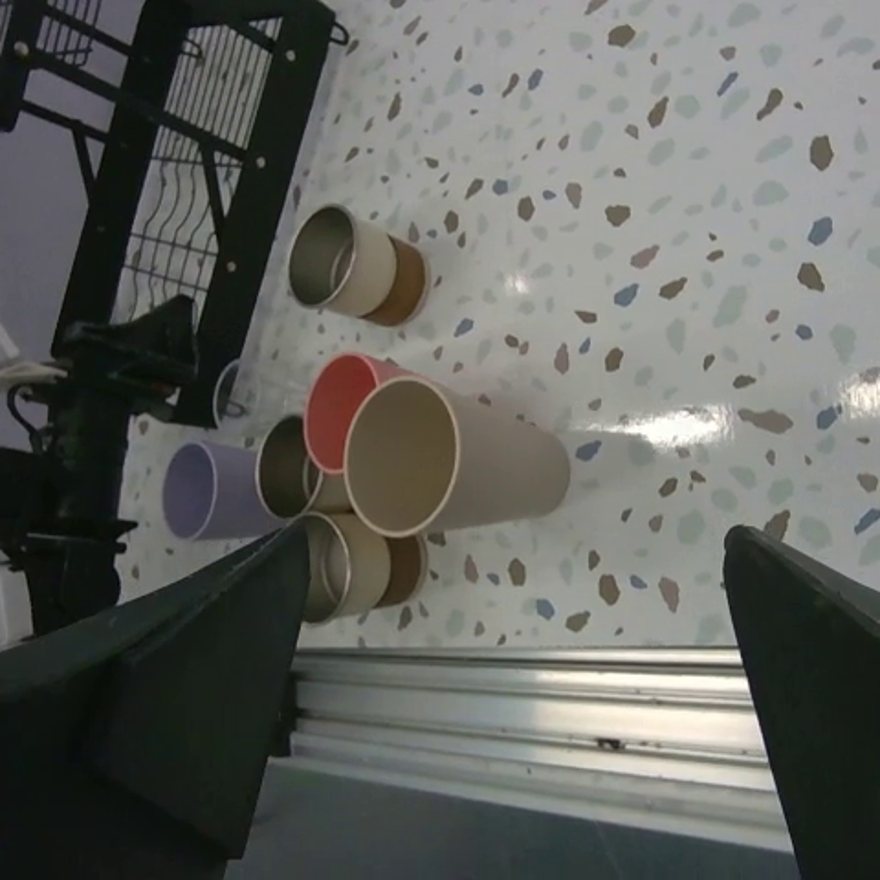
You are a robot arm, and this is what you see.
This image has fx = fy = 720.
- lateral correction for the red-pink cup located at 352,374: left
- forward reach from fingertips to the metal strip located at 638,737: 6.0 centimetres
- side offset from the jaws to the metal strip located at 638,737: right by 7.1 centimetres
- the tan cup located at 435,462 lateral side relative to the gripper: left
